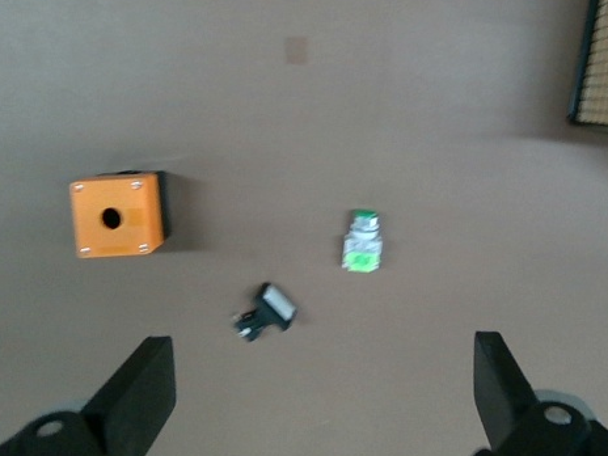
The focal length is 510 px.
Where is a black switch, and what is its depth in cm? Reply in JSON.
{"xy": [265, 311], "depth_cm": 54.6}
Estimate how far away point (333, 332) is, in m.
0.587
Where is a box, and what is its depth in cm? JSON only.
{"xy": [118, 216], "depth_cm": 50.3}
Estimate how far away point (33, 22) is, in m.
0.531
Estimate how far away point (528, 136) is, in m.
0.574
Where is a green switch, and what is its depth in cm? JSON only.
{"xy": [363, 241], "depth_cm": 54.9}
